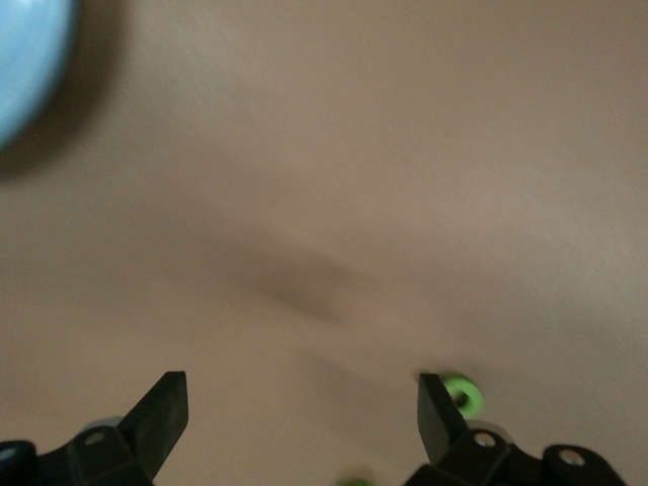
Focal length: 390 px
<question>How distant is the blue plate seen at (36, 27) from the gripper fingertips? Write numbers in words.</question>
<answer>twenty-one centimetres</answer>
